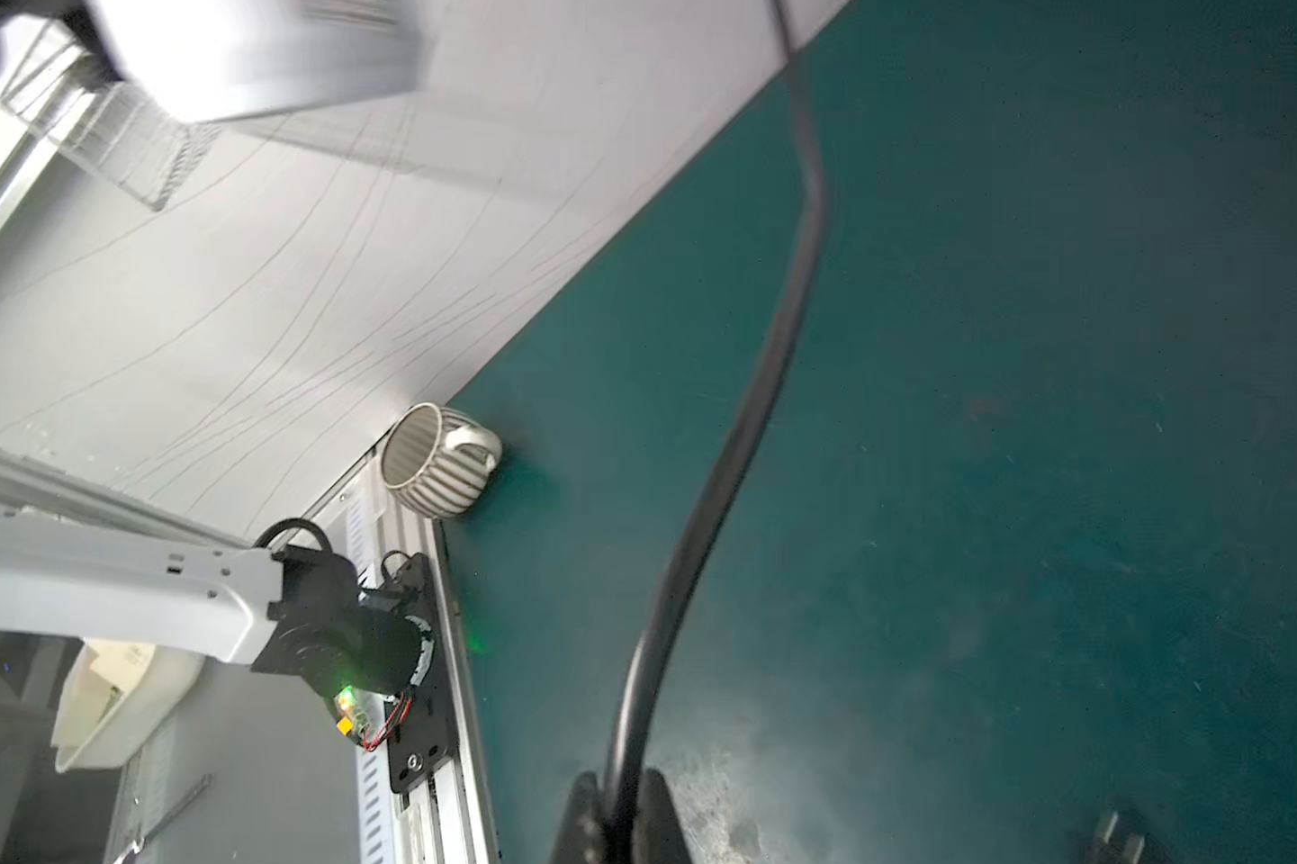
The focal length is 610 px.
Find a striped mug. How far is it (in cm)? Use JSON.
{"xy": [441, 450], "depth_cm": 56.0}
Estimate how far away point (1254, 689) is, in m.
0.250
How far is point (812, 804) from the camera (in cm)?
32.5
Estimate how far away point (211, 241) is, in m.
0.570
